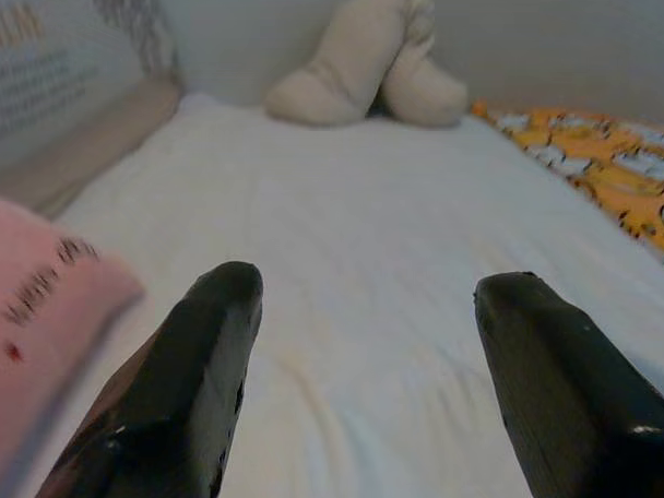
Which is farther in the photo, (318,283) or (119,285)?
(318,283)

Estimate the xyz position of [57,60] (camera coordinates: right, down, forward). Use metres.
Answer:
(-0.425, -0.292, 0.697)

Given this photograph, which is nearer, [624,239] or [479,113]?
[624,239]

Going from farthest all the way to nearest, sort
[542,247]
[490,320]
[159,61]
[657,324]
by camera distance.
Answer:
1. [159,61]
2. [542,247]
3. [657,324]
4. [490,320]

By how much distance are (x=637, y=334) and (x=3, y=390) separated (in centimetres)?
53.8

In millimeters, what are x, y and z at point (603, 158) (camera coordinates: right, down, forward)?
(563, -187, 928)

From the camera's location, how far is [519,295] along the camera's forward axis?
0.089 m

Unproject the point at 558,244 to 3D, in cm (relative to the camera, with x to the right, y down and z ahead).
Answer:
(30.9, -0.7, 61.0)

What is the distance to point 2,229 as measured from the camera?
327 millimetres

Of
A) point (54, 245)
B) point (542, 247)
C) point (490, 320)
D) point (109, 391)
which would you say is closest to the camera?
point (109, 391)

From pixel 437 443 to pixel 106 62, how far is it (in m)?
0.877

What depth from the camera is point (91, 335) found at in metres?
0.367

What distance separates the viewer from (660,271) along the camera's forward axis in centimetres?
55.7

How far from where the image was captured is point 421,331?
1.439ft

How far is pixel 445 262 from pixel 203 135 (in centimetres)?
59.6

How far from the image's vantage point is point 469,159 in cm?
88.7

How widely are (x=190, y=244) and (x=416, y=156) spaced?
0.506 meters

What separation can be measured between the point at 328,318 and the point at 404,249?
17.4 cm

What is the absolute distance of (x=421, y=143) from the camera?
0.952 meters

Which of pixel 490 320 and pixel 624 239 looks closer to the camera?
pixel 490 320

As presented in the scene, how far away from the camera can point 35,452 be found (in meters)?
0.300

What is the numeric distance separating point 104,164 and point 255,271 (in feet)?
2.527

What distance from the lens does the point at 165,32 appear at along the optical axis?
1.146 metres
